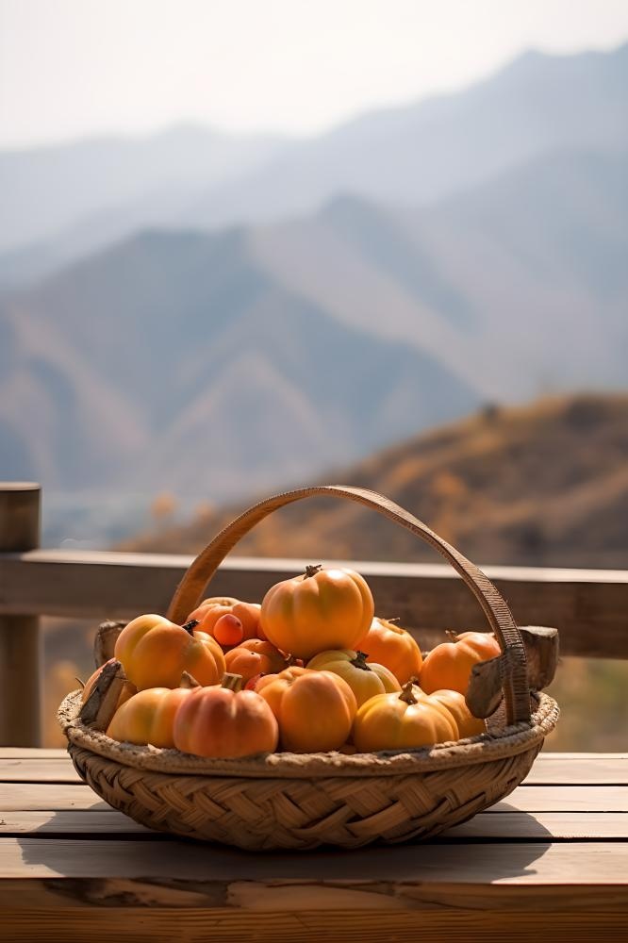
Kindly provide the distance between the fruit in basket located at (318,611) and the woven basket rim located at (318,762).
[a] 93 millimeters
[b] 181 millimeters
[b]
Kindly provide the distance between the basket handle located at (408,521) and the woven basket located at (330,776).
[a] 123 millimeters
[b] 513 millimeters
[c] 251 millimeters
[c]
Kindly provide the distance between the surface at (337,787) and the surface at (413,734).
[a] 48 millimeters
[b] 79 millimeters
[b]
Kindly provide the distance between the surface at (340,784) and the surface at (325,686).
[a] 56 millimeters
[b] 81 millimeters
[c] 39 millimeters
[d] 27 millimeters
[b]
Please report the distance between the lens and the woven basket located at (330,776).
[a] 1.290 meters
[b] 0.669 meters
[a]
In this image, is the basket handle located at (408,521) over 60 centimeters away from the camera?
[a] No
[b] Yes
[b]
